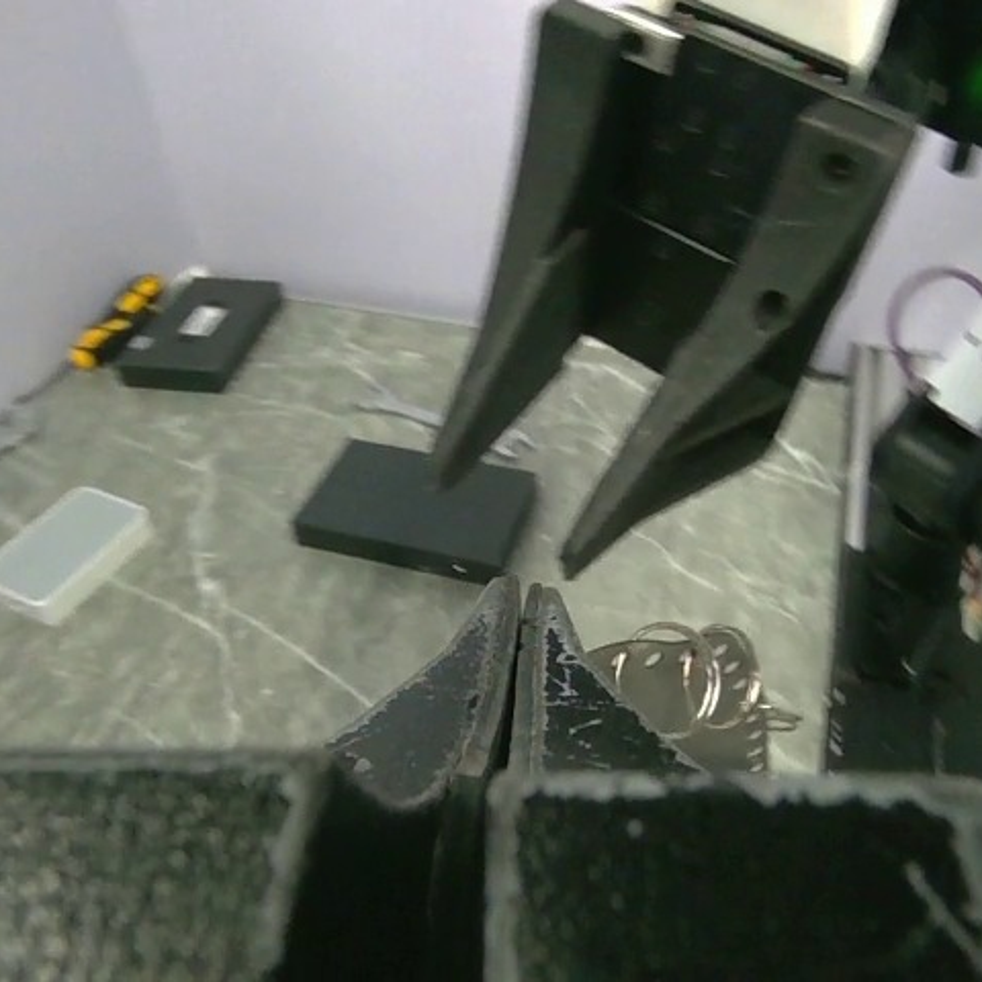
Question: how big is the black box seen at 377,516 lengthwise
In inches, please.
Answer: 6.3 inches

